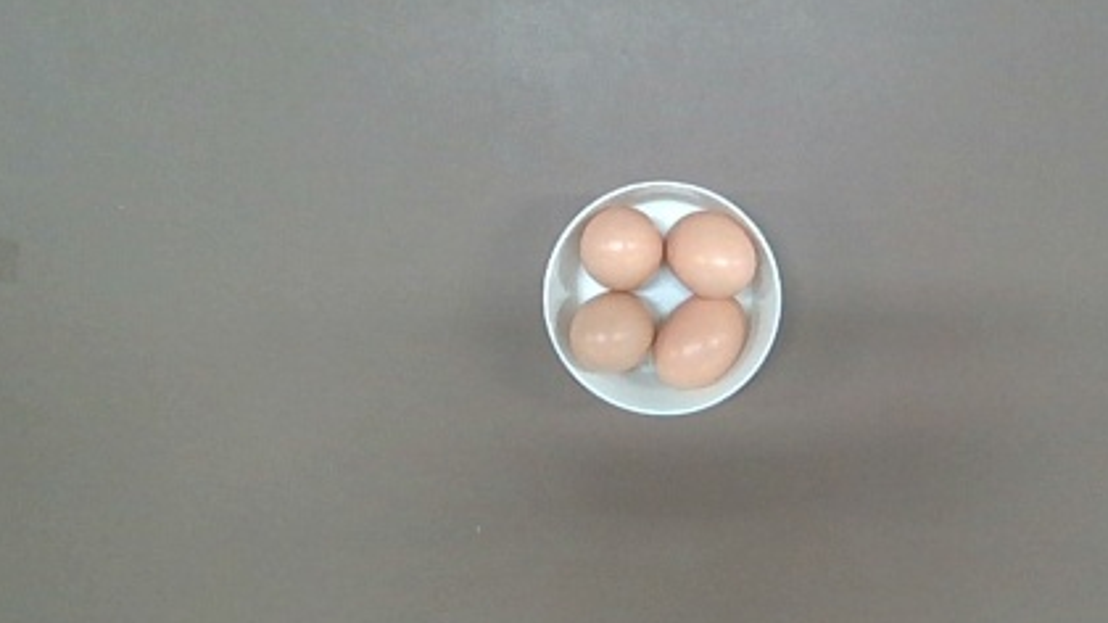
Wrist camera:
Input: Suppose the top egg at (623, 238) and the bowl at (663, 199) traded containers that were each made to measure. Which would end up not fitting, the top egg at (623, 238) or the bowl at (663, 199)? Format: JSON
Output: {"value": "the bowl"}
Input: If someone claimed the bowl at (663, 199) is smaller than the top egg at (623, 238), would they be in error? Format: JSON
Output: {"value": "yes"}
